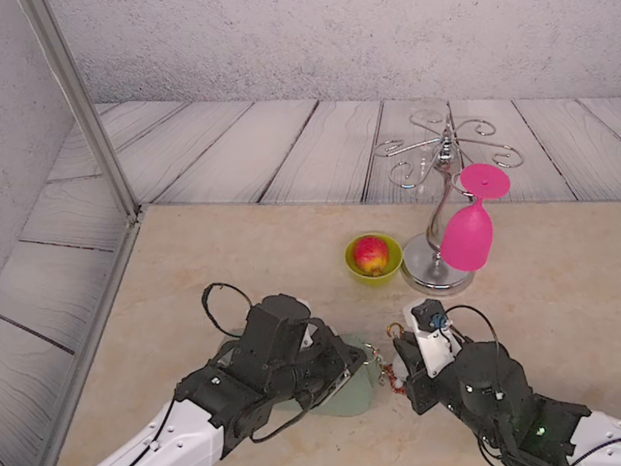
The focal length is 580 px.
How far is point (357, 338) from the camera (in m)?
0.811
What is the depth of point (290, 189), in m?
1.243
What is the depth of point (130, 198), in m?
1.242
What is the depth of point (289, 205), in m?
1.261
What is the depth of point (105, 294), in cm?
115.0
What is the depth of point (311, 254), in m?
1.153
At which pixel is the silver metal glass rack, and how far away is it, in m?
(444, 140), 0.906 m
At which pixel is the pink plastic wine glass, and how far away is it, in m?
(468, 233), 0.911 m
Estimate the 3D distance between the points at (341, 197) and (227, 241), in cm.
26.1
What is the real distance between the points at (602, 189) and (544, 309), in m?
0.351
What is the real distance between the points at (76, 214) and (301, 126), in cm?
44.8
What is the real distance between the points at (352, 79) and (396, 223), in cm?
31.3
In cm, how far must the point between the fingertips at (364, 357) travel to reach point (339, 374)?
10.7
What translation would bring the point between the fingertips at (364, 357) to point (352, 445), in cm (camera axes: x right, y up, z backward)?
-2.0, -15.5, -9.3
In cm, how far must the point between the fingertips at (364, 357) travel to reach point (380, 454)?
18.8
